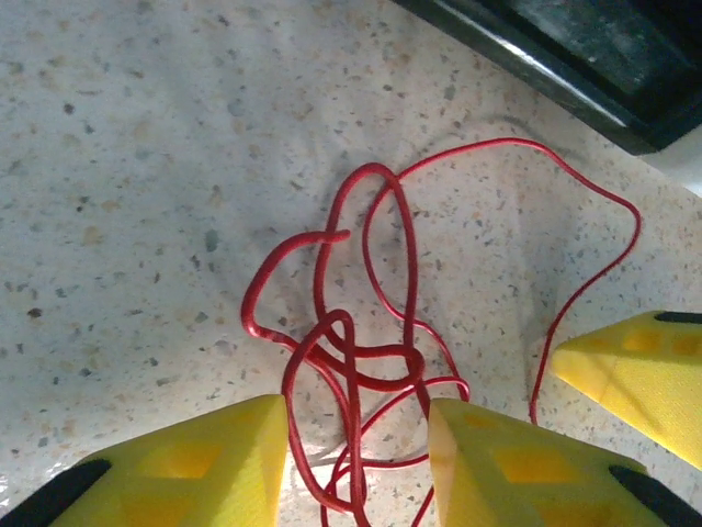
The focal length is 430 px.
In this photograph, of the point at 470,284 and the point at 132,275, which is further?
the point at 470,284

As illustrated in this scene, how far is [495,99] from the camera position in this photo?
141mm

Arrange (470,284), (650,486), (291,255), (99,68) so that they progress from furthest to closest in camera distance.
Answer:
(470,284) → (291,255) → (99,68) → (650,486)

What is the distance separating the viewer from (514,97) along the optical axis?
14.5 cm

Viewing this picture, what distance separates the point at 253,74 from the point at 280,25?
0.048ft

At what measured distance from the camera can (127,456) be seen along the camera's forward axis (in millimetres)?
65

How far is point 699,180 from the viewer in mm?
144

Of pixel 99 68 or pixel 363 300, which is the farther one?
pixel 363 300

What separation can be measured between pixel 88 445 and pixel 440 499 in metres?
0.08

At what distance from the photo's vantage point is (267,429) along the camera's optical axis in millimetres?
76

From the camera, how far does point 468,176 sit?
0.14 metres

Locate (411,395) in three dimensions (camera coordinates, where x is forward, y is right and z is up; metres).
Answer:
(0.142, 0.020, -0.044)

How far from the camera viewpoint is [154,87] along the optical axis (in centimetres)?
9.9

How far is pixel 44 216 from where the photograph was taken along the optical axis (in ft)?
0.30

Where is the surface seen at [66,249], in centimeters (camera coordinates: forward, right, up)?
(9.5, -6.4, 0.3)

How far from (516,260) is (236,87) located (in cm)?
10.9

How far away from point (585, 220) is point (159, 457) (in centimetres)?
16.6

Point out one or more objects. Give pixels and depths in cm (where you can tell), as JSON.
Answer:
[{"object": "black tray", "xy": [572, 94], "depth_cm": 11.5}, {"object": "red wires", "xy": [351, 329]}]
